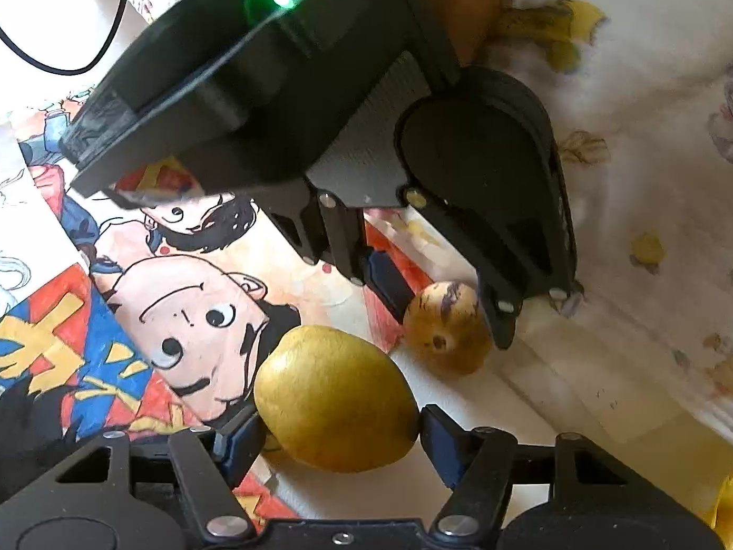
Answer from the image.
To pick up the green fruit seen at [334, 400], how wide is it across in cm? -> 5.8
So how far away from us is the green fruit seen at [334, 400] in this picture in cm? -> 11.8
